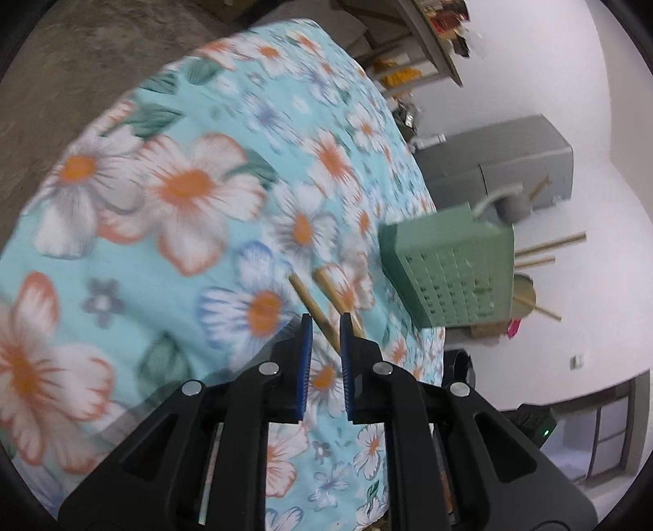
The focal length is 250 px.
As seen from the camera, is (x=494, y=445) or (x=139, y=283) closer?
(x=494, y=445)

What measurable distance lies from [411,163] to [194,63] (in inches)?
15.29

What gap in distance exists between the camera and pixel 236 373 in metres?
0.094

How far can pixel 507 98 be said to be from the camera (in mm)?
1447

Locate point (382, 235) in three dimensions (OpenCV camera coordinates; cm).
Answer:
(5.9, -2.6, 26.7)

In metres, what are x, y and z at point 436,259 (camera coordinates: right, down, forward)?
(0.109, -0.001, 0.236)

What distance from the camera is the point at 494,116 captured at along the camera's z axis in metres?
1.643

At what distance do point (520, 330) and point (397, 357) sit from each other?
1828 millimetres

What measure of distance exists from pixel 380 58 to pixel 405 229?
1798 millimetres

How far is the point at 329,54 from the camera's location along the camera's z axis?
10.01 inches

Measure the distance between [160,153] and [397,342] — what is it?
0.245 m

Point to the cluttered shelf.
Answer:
[439, 36]

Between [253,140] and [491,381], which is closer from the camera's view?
[253,140]

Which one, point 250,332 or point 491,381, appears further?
point 491,381

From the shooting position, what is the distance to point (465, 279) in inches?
9.65

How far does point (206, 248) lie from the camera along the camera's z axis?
9.1 cm

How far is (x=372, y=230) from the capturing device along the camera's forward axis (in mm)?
214

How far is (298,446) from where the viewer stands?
0.118 m
